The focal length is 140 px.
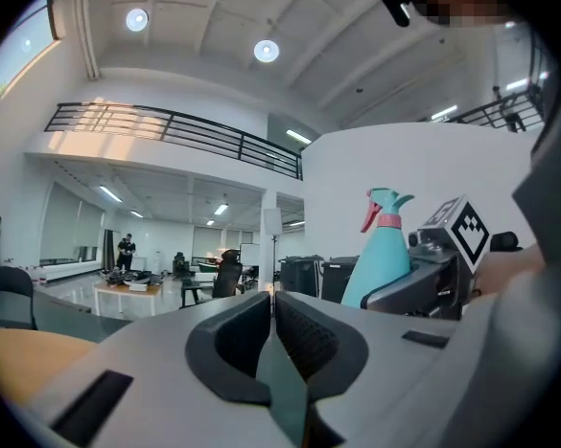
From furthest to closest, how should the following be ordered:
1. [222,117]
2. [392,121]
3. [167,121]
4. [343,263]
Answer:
[392,121] → [222,117] → [167,121] → [343,263]

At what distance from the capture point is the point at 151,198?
10.385 feet

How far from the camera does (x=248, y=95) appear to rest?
2.689 meters

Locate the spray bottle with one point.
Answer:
(383, 252)

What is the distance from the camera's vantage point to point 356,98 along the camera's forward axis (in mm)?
3460

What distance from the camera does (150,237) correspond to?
14.885ft

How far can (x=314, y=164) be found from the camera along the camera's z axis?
9.688 ft

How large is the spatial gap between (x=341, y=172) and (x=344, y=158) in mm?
271

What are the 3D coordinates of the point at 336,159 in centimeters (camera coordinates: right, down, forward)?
(104.7, -120.4, 249.7)

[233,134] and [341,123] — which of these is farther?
[341,123]

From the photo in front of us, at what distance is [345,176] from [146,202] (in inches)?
206.23

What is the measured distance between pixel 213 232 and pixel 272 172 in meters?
4.326

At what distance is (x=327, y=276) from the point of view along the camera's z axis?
152.2cm

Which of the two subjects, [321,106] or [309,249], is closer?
[309,249]

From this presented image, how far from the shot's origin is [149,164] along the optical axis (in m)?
1.530

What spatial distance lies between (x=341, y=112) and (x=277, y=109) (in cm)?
259.7

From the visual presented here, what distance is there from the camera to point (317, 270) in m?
1.978

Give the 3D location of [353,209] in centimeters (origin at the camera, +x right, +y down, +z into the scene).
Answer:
(114.6, -23.1, 215.5)
